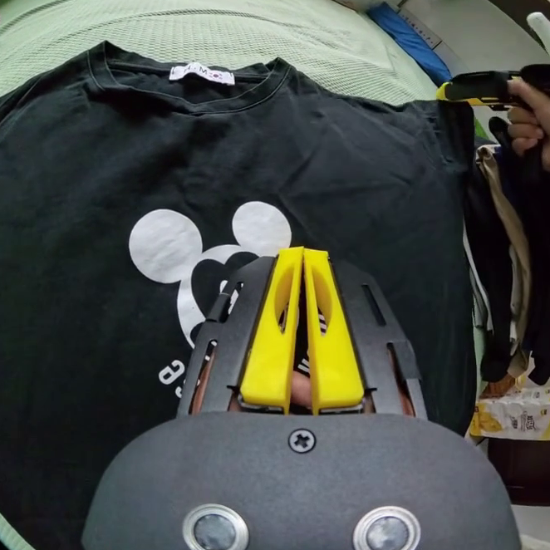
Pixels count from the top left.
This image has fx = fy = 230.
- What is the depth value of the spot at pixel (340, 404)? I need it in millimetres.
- 63 mm
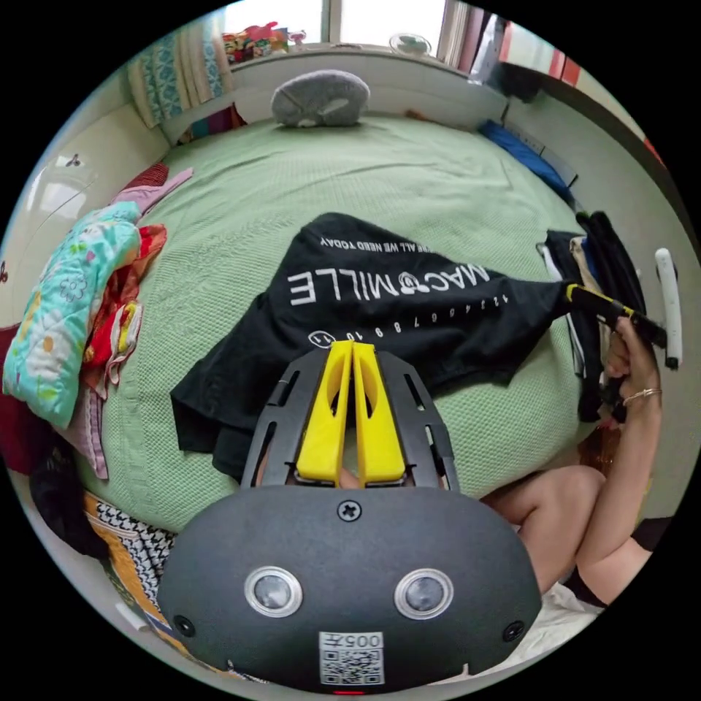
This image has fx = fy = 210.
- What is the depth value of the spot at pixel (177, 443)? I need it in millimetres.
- 239 mm
